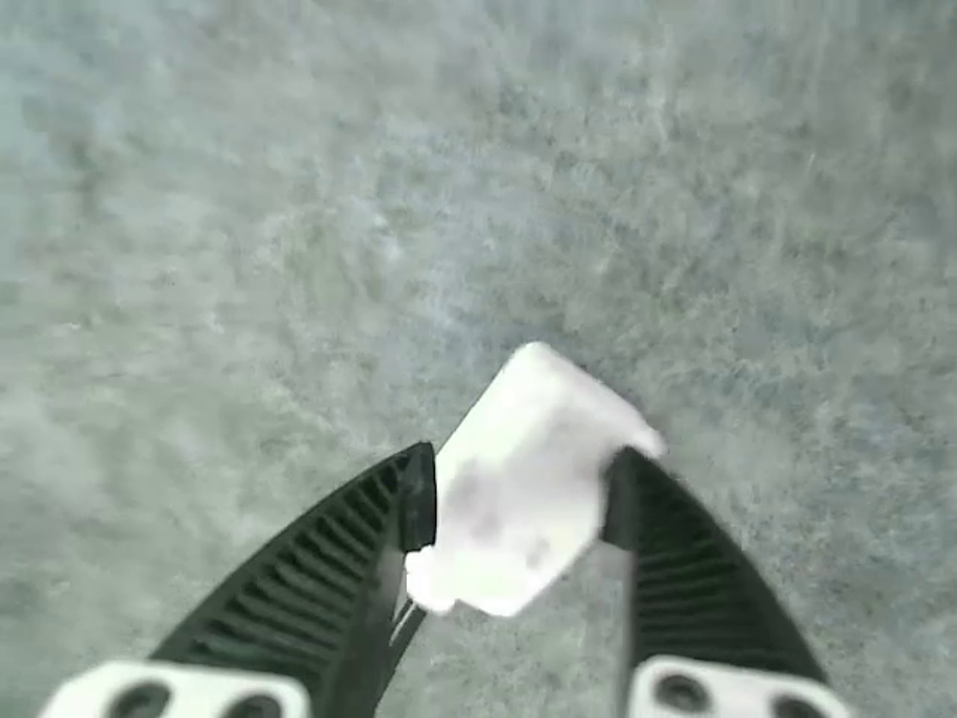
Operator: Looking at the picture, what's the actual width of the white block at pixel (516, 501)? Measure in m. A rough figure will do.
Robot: 0.04 meters wide.
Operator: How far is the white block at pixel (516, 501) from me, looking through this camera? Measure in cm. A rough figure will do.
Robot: About 14 centimeters from the camera.
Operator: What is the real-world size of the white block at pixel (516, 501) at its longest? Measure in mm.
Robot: Maybe 65 millimeters.
